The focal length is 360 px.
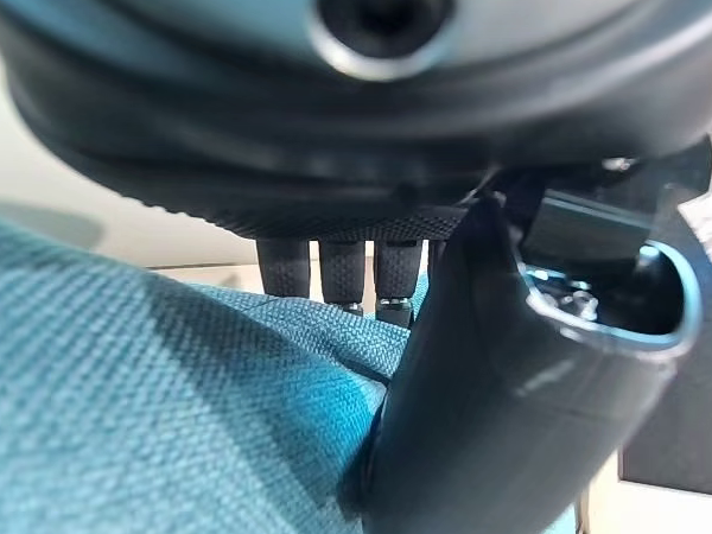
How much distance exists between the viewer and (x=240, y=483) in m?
0.062

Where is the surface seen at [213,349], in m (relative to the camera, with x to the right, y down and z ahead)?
(-0.026, 0.015, 0.067)

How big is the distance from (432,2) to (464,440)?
0.069 meters

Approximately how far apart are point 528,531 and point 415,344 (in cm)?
4.5

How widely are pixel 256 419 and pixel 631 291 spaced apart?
0.248 feet

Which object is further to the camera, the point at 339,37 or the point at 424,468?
the point at 424,468

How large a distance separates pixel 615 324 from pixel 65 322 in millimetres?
91

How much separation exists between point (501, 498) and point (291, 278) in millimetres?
93

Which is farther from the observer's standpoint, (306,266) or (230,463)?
(306,266)

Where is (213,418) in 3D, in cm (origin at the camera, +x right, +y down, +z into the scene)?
(-2.5, 2.6, 6.2)

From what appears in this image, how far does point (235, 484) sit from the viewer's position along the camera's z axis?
61mm

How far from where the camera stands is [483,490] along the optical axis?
69 millimetres

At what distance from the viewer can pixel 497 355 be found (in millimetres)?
58

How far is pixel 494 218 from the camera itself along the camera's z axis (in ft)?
0.210

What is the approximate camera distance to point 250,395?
0.069 meters

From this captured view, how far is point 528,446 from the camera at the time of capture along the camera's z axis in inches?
2.41

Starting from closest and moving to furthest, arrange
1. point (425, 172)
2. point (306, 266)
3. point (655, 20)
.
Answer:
point (655, 20) → point (425, 172) → point (306, 266)

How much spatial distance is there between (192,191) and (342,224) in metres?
0.032

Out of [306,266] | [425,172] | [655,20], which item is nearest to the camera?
[655,20]

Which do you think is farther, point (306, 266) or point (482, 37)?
point (306, 266)

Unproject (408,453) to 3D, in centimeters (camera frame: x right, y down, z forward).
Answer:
(1.2, 4.1, 7.7)

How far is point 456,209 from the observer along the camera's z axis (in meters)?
0.081

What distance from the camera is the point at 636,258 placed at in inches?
2.50
